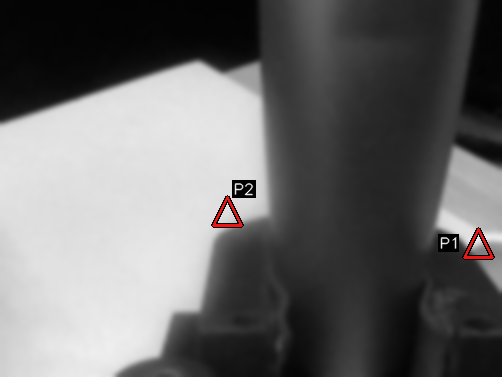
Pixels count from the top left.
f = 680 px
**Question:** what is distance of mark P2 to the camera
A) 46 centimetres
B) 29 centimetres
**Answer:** A

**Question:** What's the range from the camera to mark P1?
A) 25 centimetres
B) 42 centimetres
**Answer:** A

